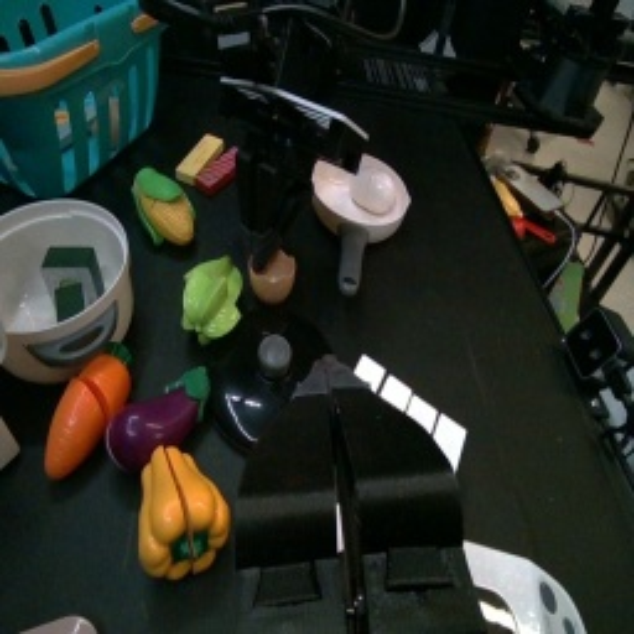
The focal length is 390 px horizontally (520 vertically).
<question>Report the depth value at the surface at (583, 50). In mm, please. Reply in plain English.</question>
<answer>The depth of the surface at (583, 50) is 670mm.</answer>
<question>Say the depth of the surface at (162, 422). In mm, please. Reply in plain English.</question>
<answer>From the viewpoint of this photo, the surface at (162, 422) is 277mm away.</answer>
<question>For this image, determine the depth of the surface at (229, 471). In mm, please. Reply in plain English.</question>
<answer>The range from the camera to the surface at (229, 471) is 301mm.</answer>
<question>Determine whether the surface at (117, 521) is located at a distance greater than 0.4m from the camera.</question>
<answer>No.</answer>
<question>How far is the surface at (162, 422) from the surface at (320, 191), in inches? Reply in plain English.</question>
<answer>The distance of the surface at (162, 422) from the surface at (320, 191) is about 10.9in.</answer>
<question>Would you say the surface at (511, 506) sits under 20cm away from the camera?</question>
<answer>No.</answer>
